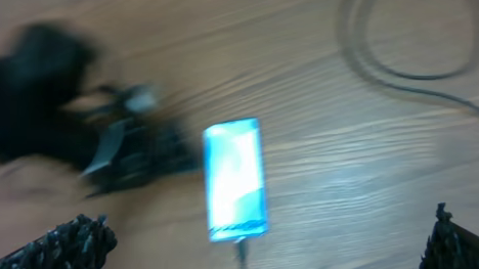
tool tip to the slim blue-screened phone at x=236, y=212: 36.3 cm
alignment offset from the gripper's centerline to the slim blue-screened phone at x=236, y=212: left: 4.5 cm; down: 23.1 cm
